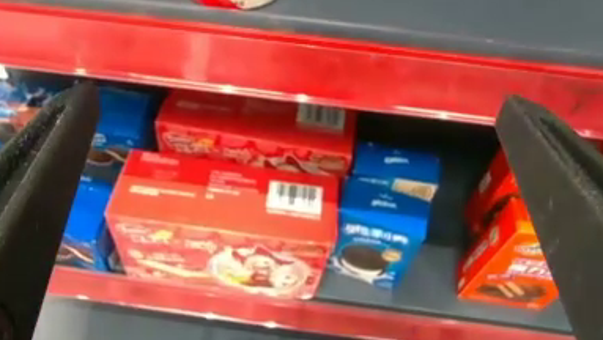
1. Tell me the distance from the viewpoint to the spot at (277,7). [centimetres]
31.0 cm
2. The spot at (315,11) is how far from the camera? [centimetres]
31.0 cm
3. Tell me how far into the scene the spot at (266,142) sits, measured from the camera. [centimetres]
57.9 cm
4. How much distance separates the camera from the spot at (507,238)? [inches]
21.8 in
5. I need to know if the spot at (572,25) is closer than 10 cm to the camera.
No
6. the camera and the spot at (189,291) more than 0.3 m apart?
Yes
